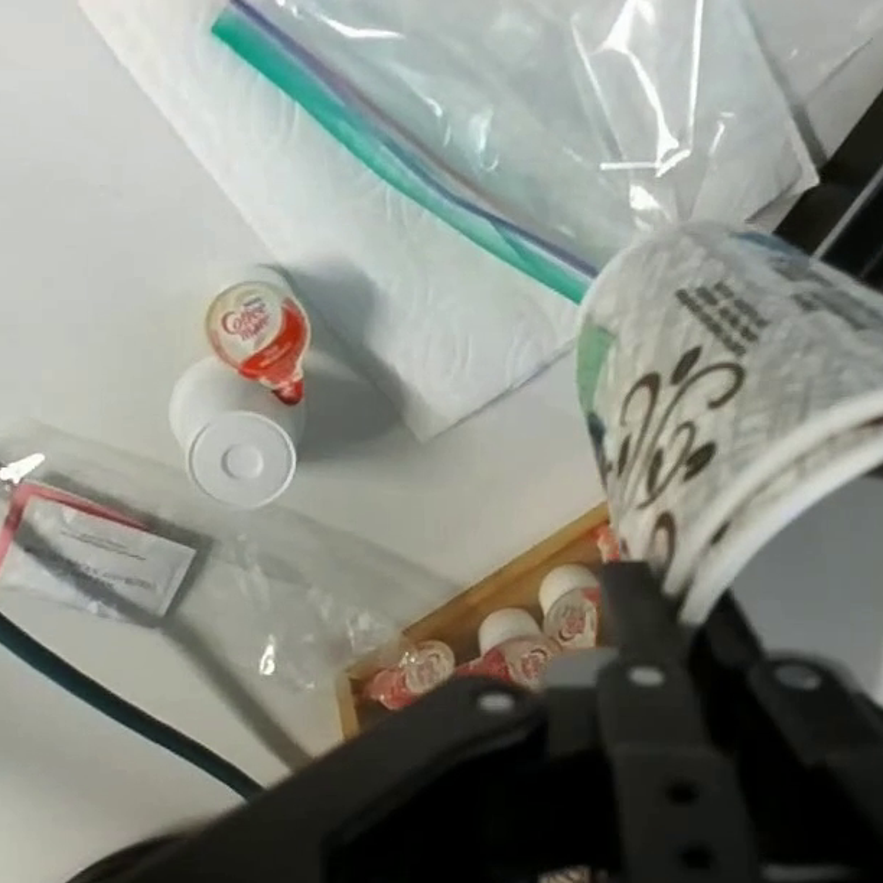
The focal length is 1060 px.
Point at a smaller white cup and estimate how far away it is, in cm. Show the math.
Position in the image: (235, 427)
Opposite edges: (202, 491), (258, 385)
Apparent size = √((258 - 202)² + (491 - 385)²) = 120 px
Physical size ≈ 4.1 cm
Depth = focal length × physical size / apparent size = 1060 × 4.1 / 120 = 36.2 cm
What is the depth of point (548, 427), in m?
0.430
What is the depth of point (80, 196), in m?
0.354
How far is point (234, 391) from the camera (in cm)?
36.4
